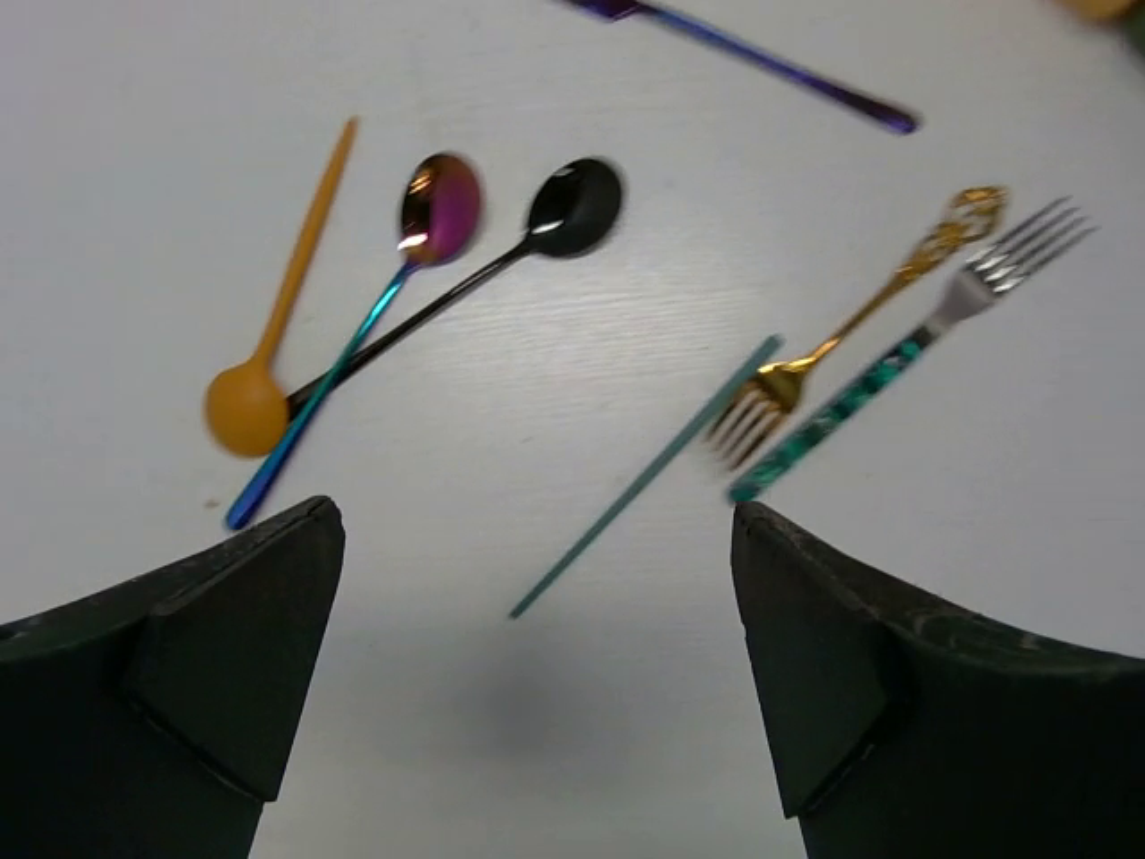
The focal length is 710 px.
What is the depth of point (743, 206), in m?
0.35
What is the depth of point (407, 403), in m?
0.35
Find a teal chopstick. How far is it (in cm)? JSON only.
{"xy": [718, 403], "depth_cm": 34.7}
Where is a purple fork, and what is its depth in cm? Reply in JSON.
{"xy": [891, 117], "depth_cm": 35.2}
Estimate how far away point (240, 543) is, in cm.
11.4
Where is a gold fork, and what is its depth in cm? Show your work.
Position in the image: (770, 398)
Edge pixels: (716, 448), (998, 186)
Apparent size = sqrt((998 - 716)^2 + (448 - 186)^2) = 385 px
Actual size ≈ 19.6 cm
Depth = focal length * actual size / apparent size = 710 * 19.6 / 385 = 36.1 cm
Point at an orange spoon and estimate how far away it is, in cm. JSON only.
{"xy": [244, 403], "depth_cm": 33.1}
